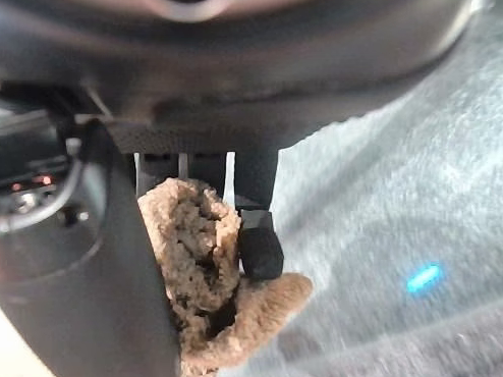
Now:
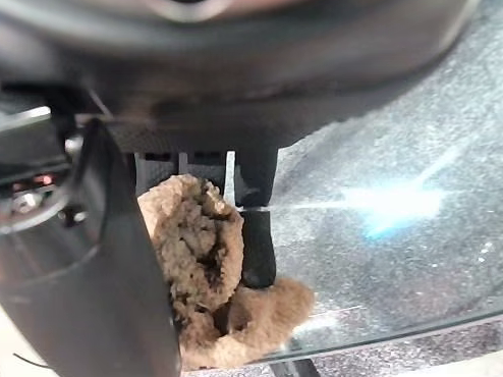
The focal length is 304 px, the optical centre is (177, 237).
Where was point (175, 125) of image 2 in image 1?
on the gripper
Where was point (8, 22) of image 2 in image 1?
on the gripper
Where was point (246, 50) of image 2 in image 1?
on the gripper
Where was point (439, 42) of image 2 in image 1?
on the gripper
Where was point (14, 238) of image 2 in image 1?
on the gripper
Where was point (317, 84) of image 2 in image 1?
on the gripper
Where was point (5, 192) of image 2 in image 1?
on the gripper
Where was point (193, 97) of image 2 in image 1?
on the gripper
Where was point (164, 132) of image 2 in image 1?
on the gripper
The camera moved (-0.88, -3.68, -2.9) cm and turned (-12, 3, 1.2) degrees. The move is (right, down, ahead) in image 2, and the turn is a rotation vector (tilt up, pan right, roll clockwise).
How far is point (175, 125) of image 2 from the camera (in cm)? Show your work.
Match in image 1: it moves with the camera, so can't triangulate
Depth ≈ 6.1 cm
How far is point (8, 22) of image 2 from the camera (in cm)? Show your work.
Match in image 1: it moves with the camera, so can't triangulate
Depth ≈ 3.8 cm
